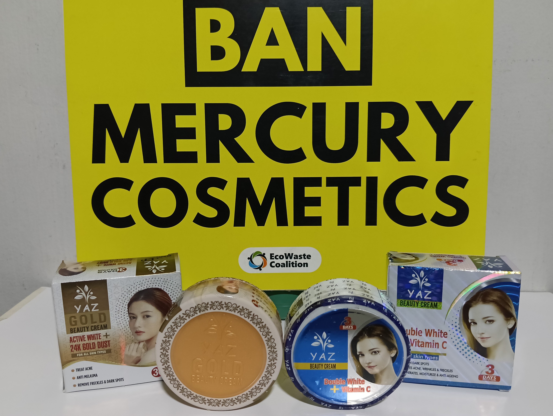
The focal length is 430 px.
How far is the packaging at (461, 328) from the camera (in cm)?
25.3
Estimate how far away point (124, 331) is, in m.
0.24
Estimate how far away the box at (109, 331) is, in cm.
26.0
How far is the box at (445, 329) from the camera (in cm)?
25.3
